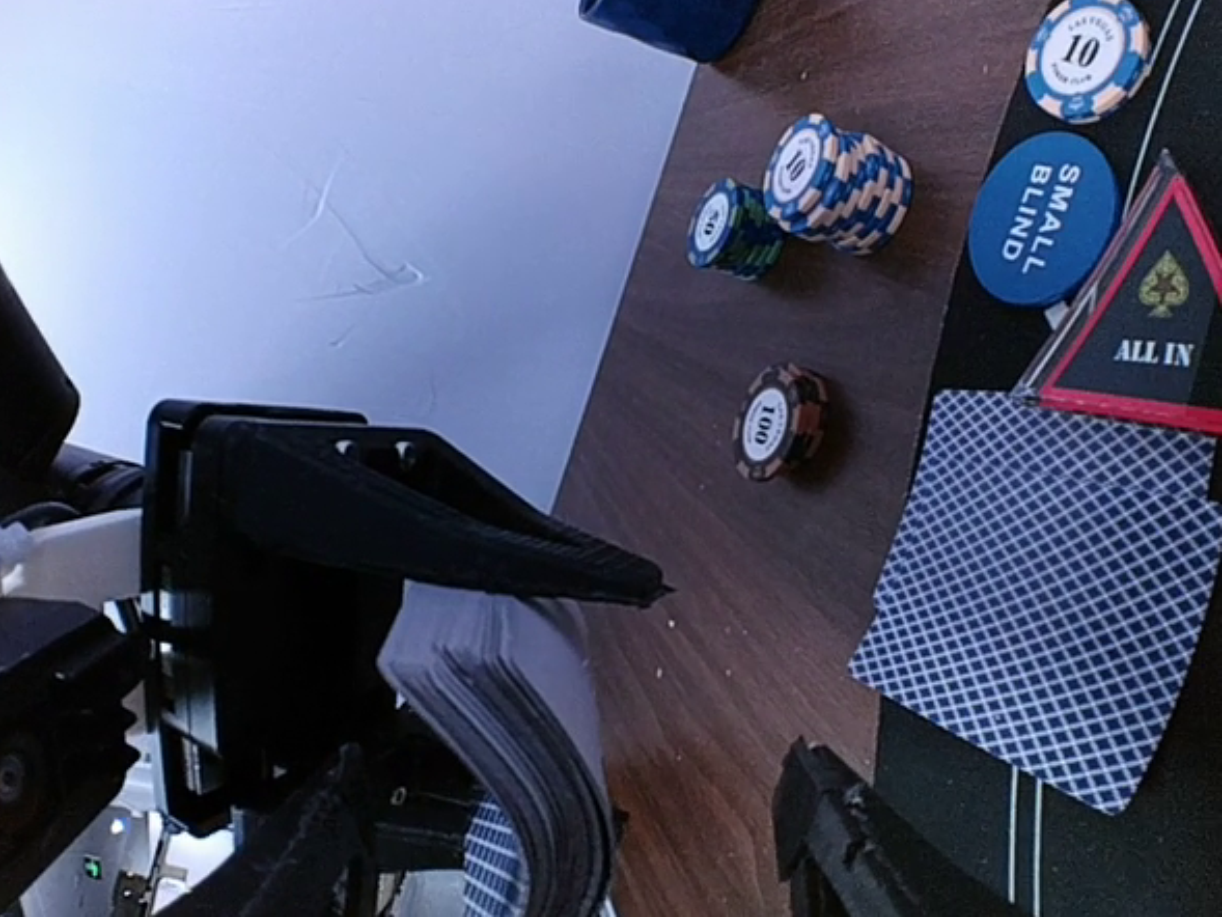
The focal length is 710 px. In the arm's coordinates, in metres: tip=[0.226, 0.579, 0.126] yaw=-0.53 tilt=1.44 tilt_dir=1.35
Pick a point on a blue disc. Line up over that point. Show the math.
Blue disc: pixel (1044, 220)
Spot straight below the gripper: (579, 790)
Offset right in the image ≈ 0.081 m
Offset up in the image ≈ 0.108 m
Image right, in the arm's axes = (cos(yaw), sin(yaw)) = (cos(-0.53), sin(-0.53)) = (0.863, -0.506)
Image up, in the arm's axes = (-sin(yaw), cos(yaw)) = (0.506, 0.863)
Move = offset right × image right + offset up × image up = 0.081 × (0.863, -0.506) + 0.108 × (0.506, 0.863) = (0.125, 0.052) m
New position = tip + move = (0.226, 0.579) + (0.125, 0.052) = (0.351, 0.631) m
Length of the move = √(0.125² + 0.052²) = 0.135 m
Already lined up (within 0.02 m)? 0.135 ≥ 0.02, so no
